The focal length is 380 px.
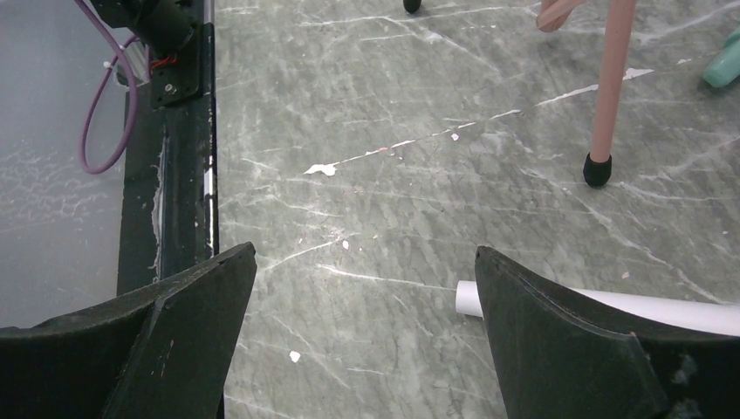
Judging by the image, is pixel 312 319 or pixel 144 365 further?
pixel 312 319

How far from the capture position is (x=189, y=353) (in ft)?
0.324

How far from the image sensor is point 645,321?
0.247ft

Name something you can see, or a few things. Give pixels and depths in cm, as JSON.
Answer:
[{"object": "white cylinder", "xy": [672, 312], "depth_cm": 24.0}]

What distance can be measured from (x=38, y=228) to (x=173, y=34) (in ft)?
0.949

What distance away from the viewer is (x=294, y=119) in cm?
41.1

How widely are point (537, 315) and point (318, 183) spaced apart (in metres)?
0.308

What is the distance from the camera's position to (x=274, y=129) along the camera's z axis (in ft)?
1.359

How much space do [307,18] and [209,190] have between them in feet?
0.771

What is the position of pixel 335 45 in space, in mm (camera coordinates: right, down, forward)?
(-47, -184, 429)

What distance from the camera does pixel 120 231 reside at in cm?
42.3

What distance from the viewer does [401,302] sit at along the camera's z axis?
1.051 ft

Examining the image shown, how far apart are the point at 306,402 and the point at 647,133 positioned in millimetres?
362

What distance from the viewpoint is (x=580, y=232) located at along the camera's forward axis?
11.83 inches

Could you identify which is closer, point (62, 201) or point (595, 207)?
point (595, 207)

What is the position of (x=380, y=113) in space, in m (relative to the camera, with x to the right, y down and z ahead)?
(0.003, -0.096, 0.385)

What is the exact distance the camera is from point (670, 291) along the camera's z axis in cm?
27.3

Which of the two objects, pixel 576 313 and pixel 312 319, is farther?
pixel 312 319
